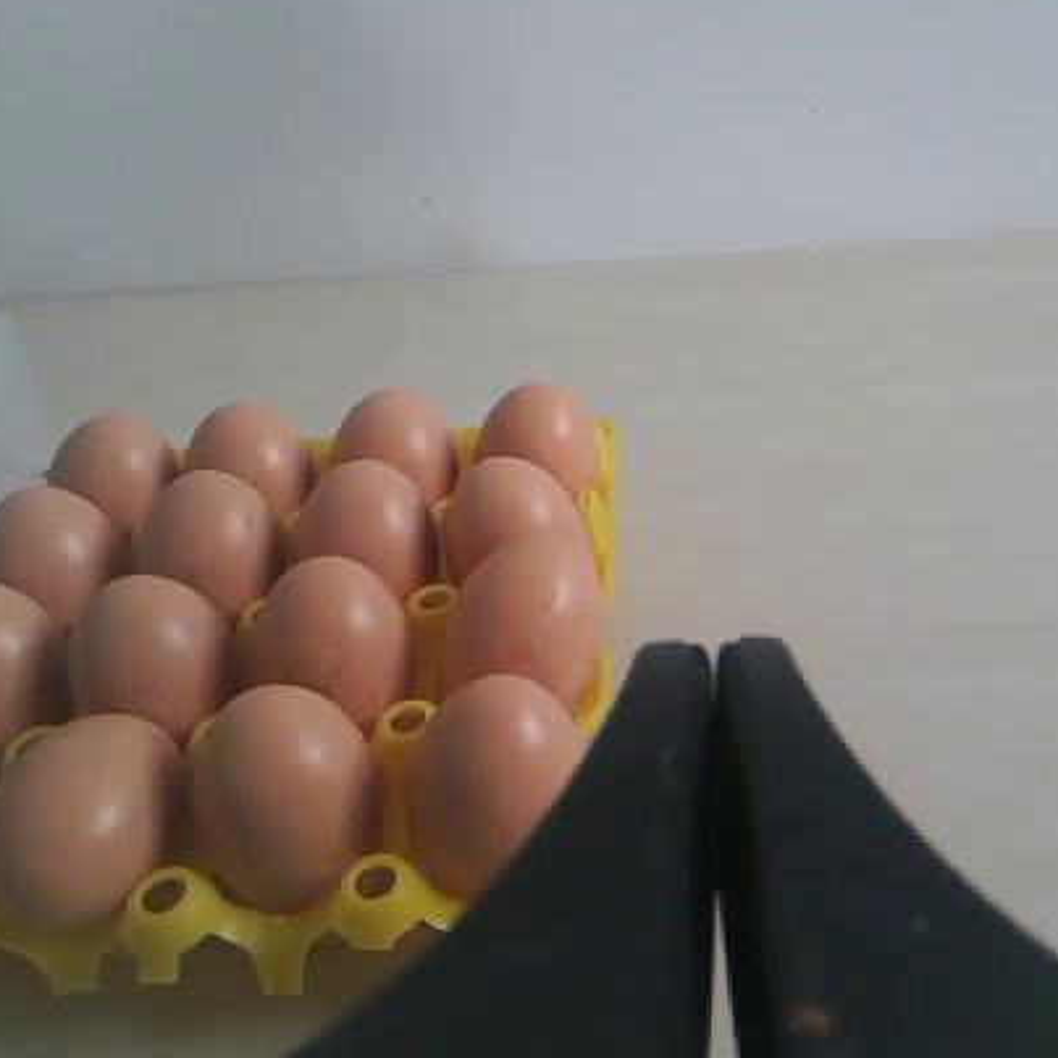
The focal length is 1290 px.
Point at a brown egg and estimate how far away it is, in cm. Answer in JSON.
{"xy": [282, 770], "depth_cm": 30.1}
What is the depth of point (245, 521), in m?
0.387
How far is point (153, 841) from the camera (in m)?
0.305
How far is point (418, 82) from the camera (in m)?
0.653
